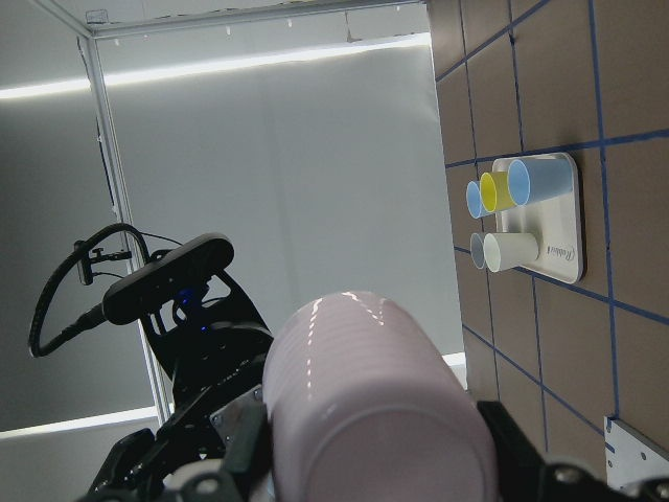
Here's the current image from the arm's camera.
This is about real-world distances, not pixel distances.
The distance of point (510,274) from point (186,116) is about 1579 mm.
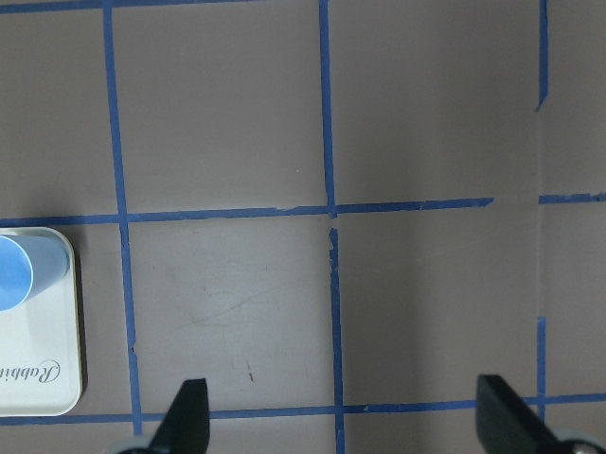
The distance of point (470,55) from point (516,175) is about 145 mm.
